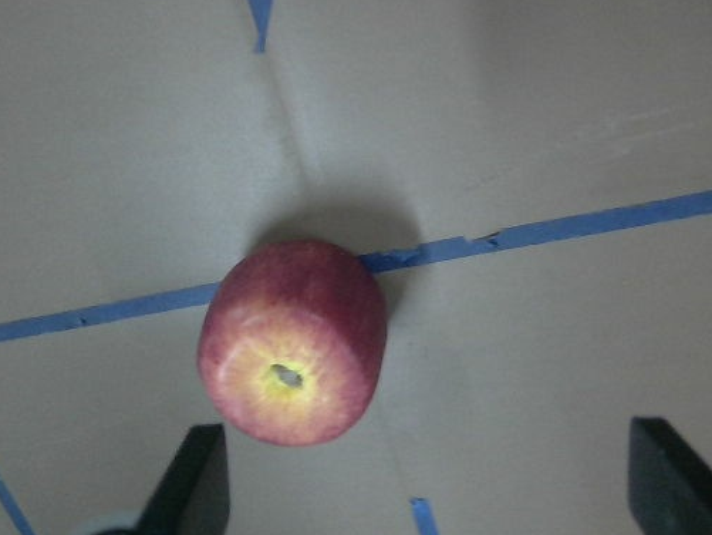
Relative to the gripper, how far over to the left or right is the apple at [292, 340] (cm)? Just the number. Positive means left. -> 4.2
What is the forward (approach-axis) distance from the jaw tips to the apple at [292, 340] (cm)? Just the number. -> 7.6
